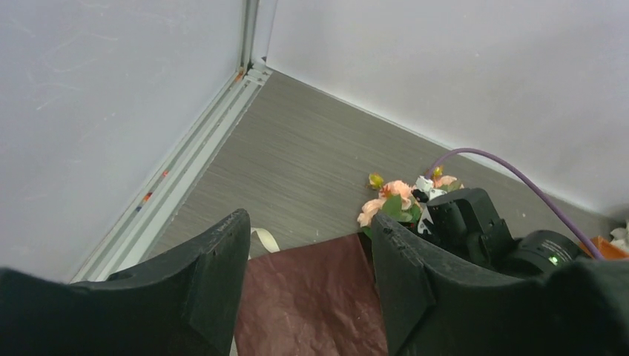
farthest of pixel (x=216, y=259) and pixel (x=503, y=211): pixel (x=503, y=211)
range to pixel (x=236, y=28): 71.2 centimetres
pixel (x=193, y=109) distance from viewpoint: 68.0 centimetres
pixel (x=613, y=144) z-depth: 70.7 centimetres
pixel (x=223, y=26) camera range: 64.4 centimetres
pixel (x=52, y=319) z distance from camera: 4.1 centimetres
